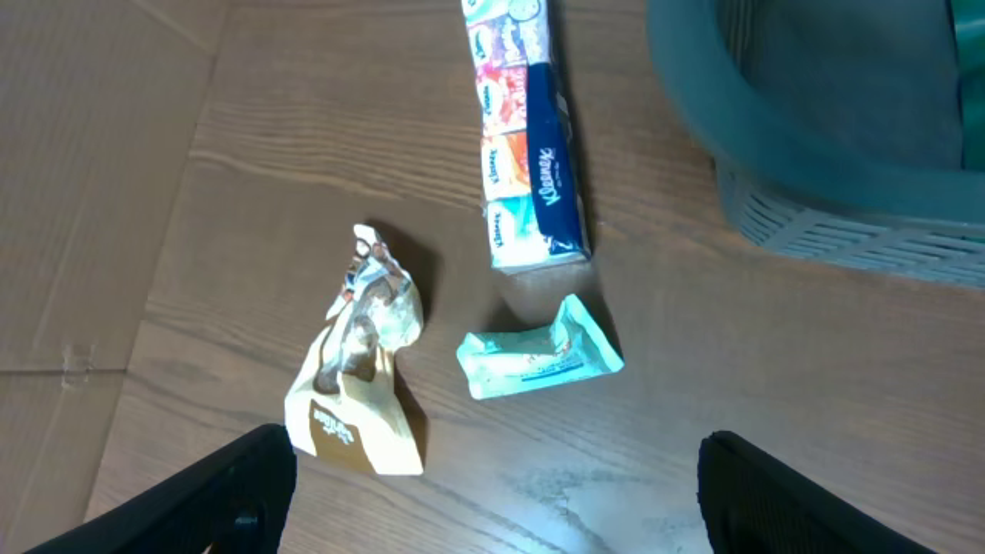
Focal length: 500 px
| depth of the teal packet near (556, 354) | 14.7 in |
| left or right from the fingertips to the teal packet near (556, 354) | right |
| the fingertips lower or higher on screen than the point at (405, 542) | higher |
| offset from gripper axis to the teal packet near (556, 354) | 1.8 in to the right / 5.6 in down |
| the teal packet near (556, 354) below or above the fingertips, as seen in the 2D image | above |
